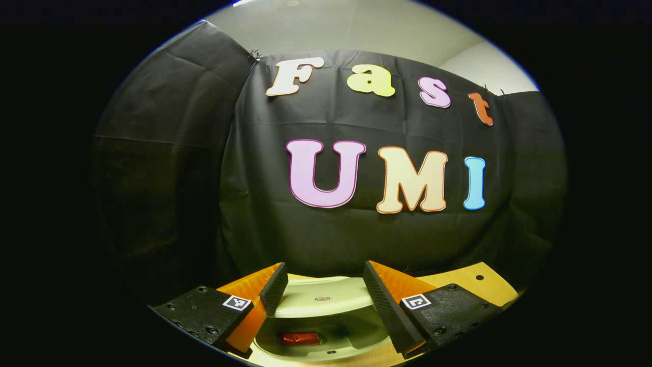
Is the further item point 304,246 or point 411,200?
point 304,246

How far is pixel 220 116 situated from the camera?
533 millimetres

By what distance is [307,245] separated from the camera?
631 mm

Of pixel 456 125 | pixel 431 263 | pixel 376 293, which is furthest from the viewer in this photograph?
pixel 431 263

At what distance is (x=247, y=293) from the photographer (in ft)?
0.246

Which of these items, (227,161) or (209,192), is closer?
(209,192)

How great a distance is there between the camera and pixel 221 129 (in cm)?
56.5

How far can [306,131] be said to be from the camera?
59.5 cm

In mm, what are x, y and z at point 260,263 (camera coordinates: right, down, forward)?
(-343, 463, 699)

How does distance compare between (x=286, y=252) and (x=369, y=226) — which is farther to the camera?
(x=286, y=252)

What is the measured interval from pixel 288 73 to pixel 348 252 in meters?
0.986

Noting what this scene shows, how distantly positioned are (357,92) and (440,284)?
98.6 cm

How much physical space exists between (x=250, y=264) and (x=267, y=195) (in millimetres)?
478

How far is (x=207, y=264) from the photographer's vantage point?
51.7 cm

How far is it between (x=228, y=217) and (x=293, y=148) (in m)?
0.486

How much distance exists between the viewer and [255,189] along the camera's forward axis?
63.9 cm

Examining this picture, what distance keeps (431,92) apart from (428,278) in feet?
3.235

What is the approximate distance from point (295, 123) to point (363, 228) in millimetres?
546

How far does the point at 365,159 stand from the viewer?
576mm

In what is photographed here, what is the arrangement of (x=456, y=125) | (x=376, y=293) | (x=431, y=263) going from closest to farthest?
(x=376, y=293) < (x=456, y=125) < (x=431, y=263)

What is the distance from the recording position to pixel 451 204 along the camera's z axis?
1.770ft

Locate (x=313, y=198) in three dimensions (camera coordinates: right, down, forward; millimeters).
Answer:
(-48, 55, 603)

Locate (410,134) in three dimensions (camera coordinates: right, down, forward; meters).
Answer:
(0.345, -0.233, 0.563)
